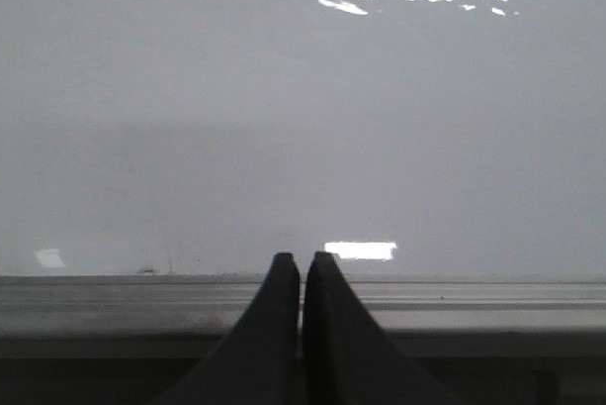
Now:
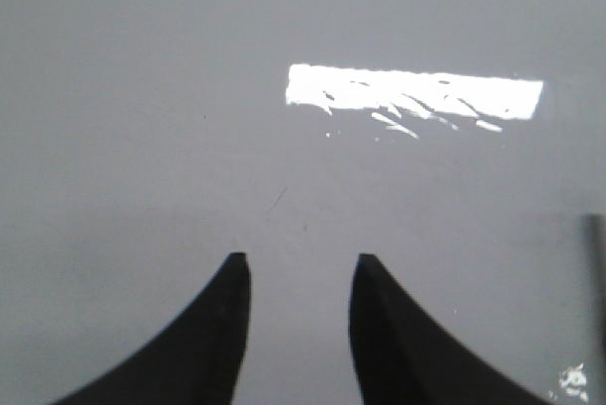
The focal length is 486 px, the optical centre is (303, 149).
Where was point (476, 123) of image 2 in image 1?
out of view
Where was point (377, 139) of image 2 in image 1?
out of view
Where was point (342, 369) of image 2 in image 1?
[435, 136]
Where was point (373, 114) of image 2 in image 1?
out of view
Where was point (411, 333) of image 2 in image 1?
on the gripper
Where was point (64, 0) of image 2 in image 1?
out of view
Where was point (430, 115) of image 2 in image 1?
out of view
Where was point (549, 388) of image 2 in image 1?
out of view
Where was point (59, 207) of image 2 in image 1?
out of view
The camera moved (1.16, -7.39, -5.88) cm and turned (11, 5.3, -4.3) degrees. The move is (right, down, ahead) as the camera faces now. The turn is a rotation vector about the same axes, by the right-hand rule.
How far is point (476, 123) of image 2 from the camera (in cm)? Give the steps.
In image 1: out of view, so can't triangulate
Depth by eye ≈ 27.6 cm
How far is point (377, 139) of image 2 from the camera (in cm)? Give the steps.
In image 1: out of view, so can't triangulate
Depth by eye ≈ 26.9 cm
